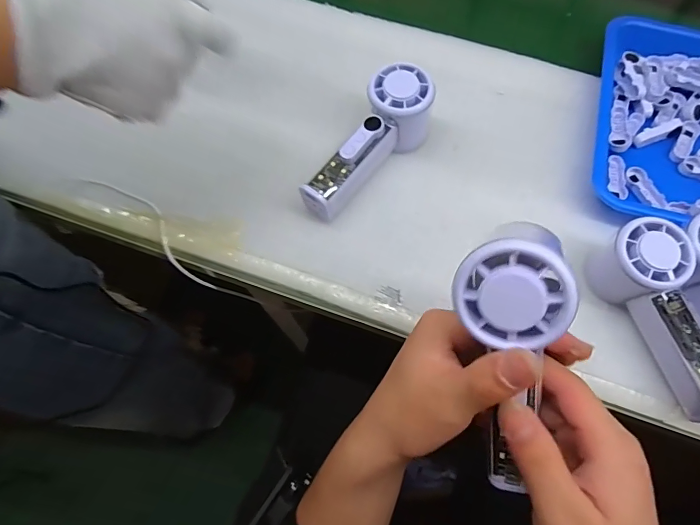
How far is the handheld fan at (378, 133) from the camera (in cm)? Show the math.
Opposite edges: (423, 71), (323, 222)
Real size: about 16.1 cm
Apparent size = sqrt((423 - 323)^2 + (222 - 71)^2) = 181 px
Focal length: about 410 px
Depth = focal length * real size / apparent size = 410 * 16.1 / 181 = 36.5 cm
